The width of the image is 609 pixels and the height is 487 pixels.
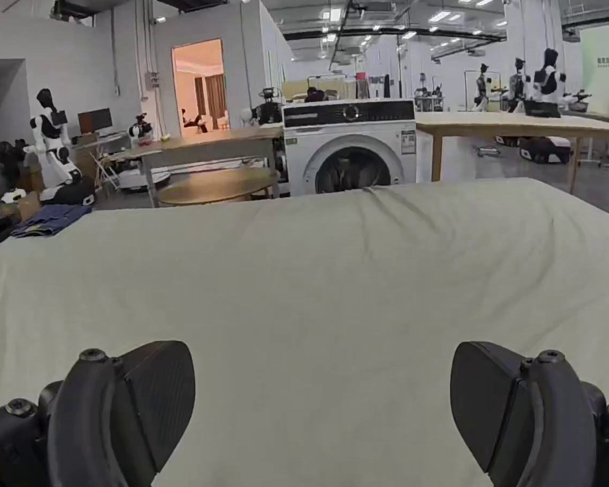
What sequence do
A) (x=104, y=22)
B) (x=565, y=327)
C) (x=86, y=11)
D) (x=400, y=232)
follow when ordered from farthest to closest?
(x=104, y=22) → (x=86, y=11) → (x=400, y=232) → (x=565, y=327)

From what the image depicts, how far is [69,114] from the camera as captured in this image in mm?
3878

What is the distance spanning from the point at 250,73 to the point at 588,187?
5874mm

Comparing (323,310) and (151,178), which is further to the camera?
(151,178)

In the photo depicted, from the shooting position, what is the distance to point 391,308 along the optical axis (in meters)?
0.417

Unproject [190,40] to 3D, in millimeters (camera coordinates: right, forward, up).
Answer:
(-2417, 5042, 4062)

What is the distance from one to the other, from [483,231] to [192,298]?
1.913ft

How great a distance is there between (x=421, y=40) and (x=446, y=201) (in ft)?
25.981

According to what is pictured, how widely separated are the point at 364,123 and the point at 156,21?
6414 millimetres

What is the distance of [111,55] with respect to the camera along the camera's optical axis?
4447mm

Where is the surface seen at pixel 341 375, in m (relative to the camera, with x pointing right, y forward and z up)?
(0.039, 0.327, -0.150)

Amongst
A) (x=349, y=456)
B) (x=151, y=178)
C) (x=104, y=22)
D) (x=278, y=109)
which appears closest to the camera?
(x=349, y=456)

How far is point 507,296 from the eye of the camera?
15.35 inches

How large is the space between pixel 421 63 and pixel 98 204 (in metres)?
7.638

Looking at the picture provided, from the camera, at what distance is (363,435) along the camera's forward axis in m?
0.256

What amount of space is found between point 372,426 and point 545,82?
440.9cm

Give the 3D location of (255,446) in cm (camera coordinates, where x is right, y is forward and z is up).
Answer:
(-4.9, 25.4, -19.7)

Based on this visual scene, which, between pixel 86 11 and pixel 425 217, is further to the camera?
pixel 86 11

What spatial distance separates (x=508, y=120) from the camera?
4.028 ft

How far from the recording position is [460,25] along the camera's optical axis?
238.39 inches

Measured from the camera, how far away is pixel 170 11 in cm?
485.7

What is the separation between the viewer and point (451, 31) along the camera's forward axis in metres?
5.956

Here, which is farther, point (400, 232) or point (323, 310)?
point (400, 232)
